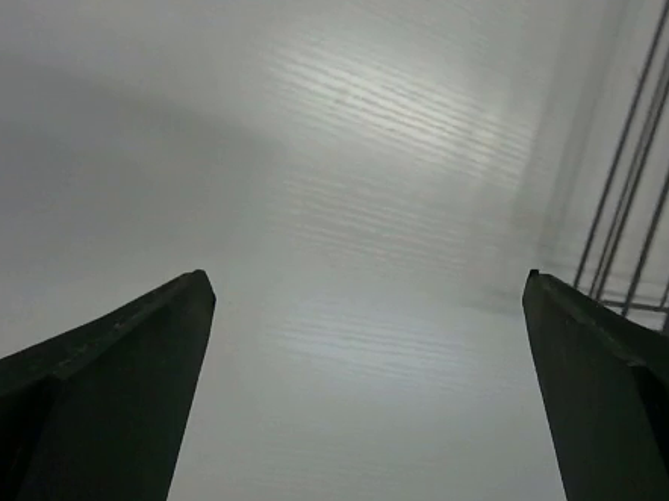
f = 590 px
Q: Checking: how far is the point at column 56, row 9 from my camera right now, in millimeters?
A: ~248 mm
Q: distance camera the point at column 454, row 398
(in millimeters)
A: ~364 mm
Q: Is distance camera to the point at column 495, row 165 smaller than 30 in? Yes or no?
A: Yes
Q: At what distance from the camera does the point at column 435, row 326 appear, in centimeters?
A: ~34.3 cm
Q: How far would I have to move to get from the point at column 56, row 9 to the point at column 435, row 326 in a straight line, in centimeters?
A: ~24.3 cm
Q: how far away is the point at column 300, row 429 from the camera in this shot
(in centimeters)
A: ~34.4 cm
